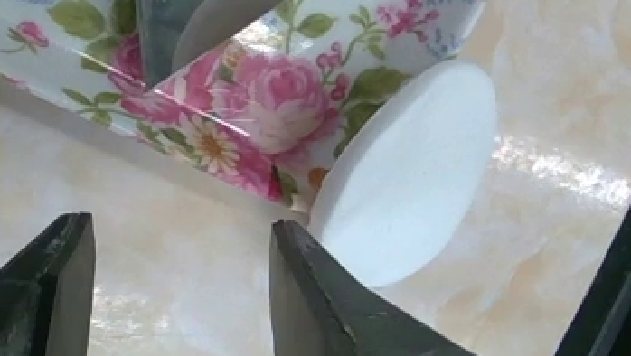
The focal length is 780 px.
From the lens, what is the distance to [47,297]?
9.8 cm

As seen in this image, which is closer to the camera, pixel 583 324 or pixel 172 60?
pixel 172 60

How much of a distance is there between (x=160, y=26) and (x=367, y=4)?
0.058m

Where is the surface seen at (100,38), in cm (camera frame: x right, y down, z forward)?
(-4.9, -3.2, 17.3)

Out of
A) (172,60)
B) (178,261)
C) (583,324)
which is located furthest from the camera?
(583,324)

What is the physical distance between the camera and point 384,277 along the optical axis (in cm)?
21.1

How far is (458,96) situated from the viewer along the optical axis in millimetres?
197

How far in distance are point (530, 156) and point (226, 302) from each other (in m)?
0.099

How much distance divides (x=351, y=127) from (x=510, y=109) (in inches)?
2.10

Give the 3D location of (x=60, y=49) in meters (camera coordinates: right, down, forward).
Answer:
(-0.058, -0.029, 0.170)

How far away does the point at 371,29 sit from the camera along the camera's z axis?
203mm

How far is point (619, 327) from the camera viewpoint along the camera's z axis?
0.287 metres

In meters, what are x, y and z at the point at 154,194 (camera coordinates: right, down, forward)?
(-0.041, 0.004, 0.194)

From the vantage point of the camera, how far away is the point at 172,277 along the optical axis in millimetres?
203

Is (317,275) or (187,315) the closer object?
(317,275)

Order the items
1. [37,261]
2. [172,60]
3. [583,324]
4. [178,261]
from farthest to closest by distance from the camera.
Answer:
[583,324]
[178,261]
[172,60]
[37,261]

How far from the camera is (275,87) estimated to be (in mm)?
196

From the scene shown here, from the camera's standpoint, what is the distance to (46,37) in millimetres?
168

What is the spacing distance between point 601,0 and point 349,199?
104 millimetres

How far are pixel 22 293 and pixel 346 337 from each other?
1.62 inches

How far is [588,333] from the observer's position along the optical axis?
0.279 meters

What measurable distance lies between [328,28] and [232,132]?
0.035 metres
